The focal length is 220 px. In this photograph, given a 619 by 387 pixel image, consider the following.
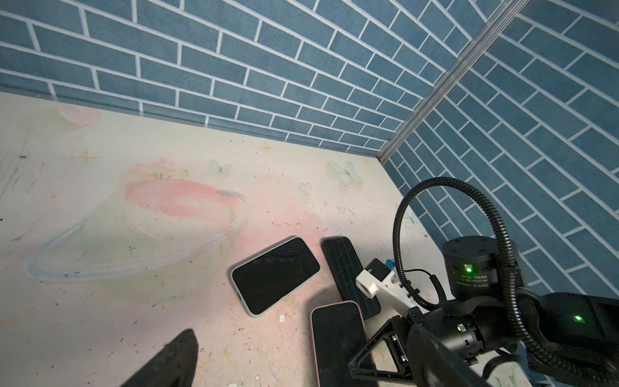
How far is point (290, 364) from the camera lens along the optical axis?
0.291 m

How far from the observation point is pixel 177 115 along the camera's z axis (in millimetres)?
474

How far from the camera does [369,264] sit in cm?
31.7

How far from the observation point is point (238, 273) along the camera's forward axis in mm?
319

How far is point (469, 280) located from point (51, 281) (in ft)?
1.437

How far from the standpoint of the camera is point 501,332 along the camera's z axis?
0.698 feet

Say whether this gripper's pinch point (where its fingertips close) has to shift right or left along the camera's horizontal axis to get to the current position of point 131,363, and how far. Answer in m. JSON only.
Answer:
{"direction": "left", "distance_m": 0.176}

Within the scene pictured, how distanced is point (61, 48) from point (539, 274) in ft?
3.381

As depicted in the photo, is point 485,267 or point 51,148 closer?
point 485,267

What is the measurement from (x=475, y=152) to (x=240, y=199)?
659 mm

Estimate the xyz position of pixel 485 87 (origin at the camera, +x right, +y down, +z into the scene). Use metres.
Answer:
(0.503, -0.318, 0.594)

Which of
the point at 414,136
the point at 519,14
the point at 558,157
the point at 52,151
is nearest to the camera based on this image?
the point at 52,151

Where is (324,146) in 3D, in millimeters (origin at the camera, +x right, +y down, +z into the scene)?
(75, -194, 703)

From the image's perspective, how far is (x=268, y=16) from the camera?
39.4cm

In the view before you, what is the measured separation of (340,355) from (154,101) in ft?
1.786

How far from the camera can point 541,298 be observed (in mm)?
200

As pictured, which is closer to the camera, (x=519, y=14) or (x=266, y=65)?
(x=266, y=65)

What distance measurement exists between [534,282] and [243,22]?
32.80 inches

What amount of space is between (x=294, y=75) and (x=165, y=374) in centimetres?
54.3

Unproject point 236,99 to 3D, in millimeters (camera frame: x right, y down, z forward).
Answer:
(-148, -236, 491)

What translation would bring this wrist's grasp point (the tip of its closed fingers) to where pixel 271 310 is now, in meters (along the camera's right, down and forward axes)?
(-0.042, 0.085, 0.226)

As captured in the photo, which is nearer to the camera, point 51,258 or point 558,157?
point 51,258

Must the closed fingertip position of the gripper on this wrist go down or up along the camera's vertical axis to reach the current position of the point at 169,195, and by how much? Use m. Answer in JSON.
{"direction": "up", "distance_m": 0.075}

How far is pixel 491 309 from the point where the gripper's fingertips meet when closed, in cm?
23.3

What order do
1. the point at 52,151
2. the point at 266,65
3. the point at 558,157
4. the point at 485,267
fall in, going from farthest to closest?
1. the point at 558,157
2. the point at 266,65
3. the point at 52,151
4. the point at 485,267

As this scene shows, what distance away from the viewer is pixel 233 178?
433 millimetres

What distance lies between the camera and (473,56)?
60.4cm
